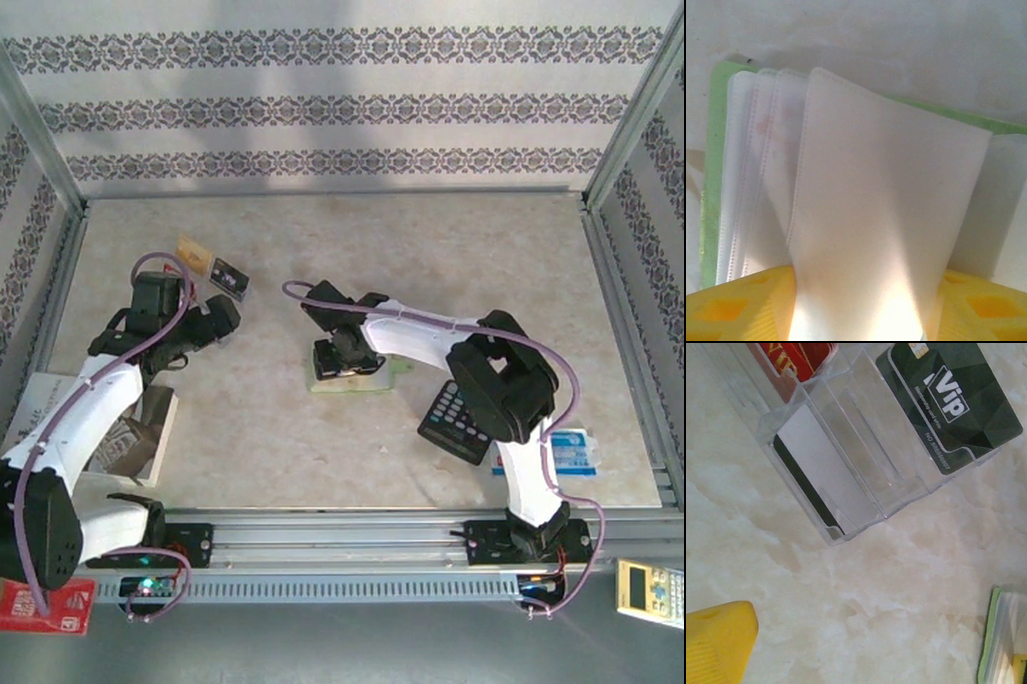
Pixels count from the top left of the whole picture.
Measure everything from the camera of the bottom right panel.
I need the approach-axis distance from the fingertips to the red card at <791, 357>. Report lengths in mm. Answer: Approx. 128 millimeters
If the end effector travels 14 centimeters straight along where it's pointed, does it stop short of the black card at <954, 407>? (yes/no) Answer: No
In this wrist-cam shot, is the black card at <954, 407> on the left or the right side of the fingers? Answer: Right
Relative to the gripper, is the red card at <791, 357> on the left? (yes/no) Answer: Yes
